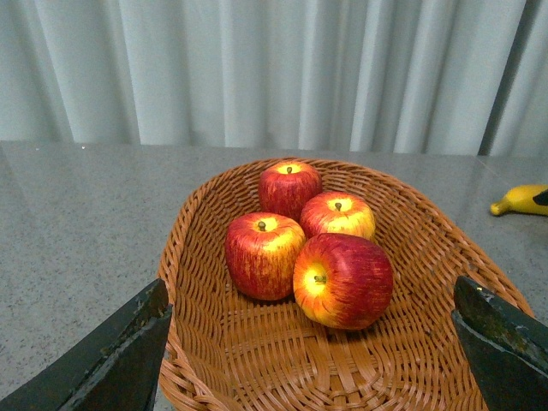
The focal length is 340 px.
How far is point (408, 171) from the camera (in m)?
0.57
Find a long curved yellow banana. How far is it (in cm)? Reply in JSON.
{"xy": [516, 200], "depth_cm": 43.6}
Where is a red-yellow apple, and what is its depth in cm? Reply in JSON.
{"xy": [343, 277], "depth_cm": 22.0}
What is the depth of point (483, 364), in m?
0.09
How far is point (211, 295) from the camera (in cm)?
27.9
